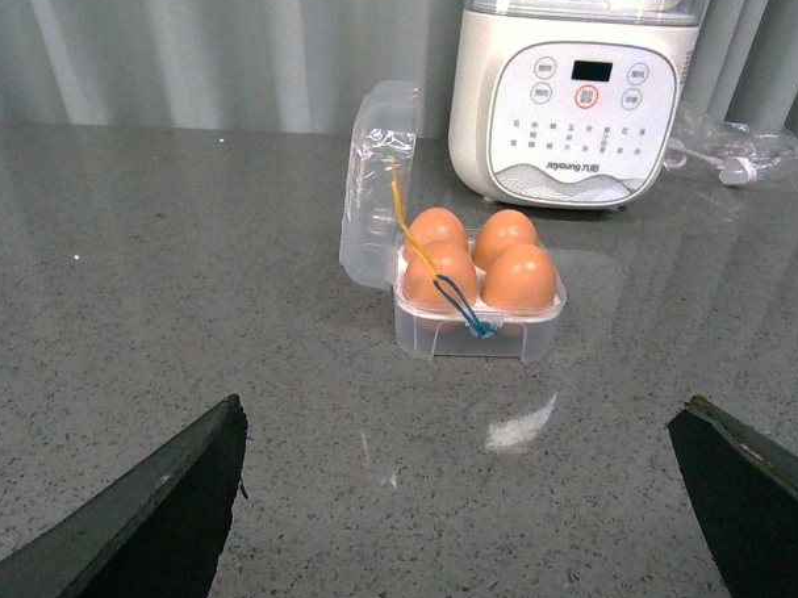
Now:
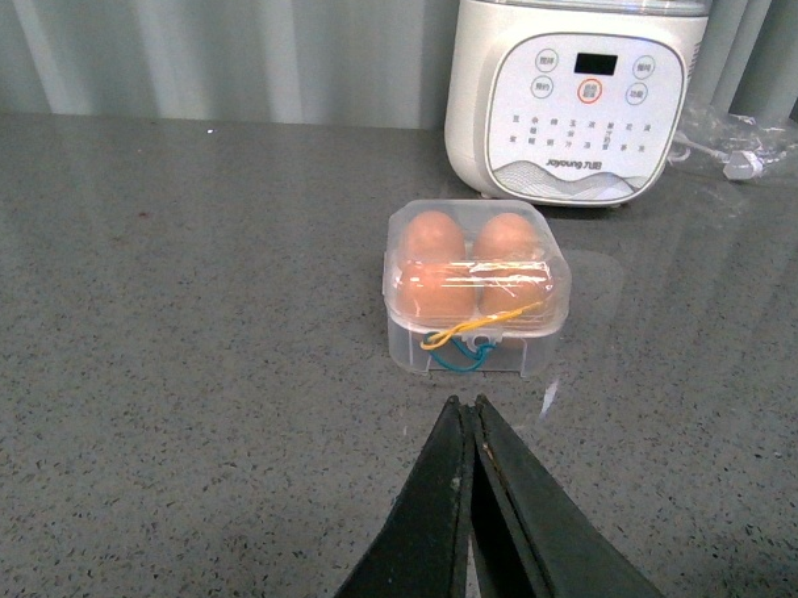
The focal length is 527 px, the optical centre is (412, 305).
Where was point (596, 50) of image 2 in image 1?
[592, 58]
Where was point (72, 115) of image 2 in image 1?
[90, 124]
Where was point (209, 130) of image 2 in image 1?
[221, 139]
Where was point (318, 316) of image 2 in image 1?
[328, 307]
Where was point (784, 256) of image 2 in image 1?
[777, 255]
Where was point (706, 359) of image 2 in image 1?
[699, 347]
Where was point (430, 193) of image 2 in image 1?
[434, 197]
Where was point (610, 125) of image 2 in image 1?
[607, 129]
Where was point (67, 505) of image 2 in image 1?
[95, 472]
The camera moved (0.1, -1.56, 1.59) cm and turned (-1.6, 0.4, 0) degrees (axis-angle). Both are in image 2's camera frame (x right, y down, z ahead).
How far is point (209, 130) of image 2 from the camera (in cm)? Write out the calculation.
In image 1: (221, 139)
Lens distortion: small
Corrected for the turn = (221, 139) rotated by (1.6, -0.4, 0) degrees = (215, 122)
Shift in y = 122 − 130 = -8 px, too small to triangulate
Depth by eye ≈ 65.6 cm
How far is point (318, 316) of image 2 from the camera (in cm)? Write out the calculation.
In image 1: (328, 307)
Lens distortion: small
Corrected for the turn = (328, 307) rotated by (1.6, -0.4, 0) degrees = (324, 292)
Shift in y = 292 − 316 = -24 px
Pixels from centre = 292 − 305 = -13 px
Depth = (focal length × move down − pixels from centre × move ahead) / shift = (527 × (-1.56) − (-13) × 1.59) / (-24) = (-822.12 − (-20.67)) / (-24) = -801.45 / (-24) = 33.4 cm
